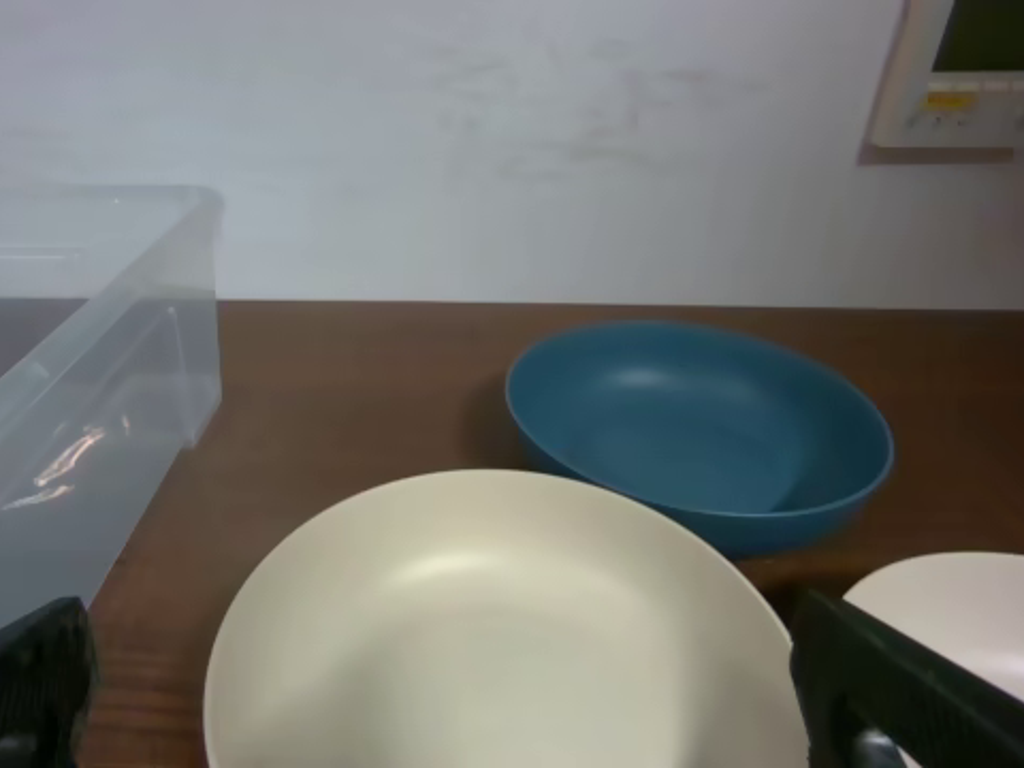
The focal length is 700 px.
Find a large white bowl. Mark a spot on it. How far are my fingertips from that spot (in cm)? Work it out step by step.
Where the fingertips would meet: at (425, 636), depth: about 9.5 cm
Large white bowl: at (487, 621), depth: about 30.3 cm
Forward = object depth - fingertip depth = 30.3 - 9.5 = 20.8 cm
Right of the fingertips: about 2.7 cm
Down from the fingertips: about 7.0 cm
Total distance = sqrt(forward^2 + right^2 + down^2) = sqrt(20.8^2 + 2.7^2 + 7.0^2) = 22.1 cm
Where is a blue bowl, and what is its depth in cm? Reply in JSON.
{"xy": [673, 412], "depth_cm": 45.6}
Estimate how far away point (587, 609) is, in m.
0.304
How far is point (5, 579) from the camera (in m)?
0.243
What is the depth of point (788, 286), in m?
0.605
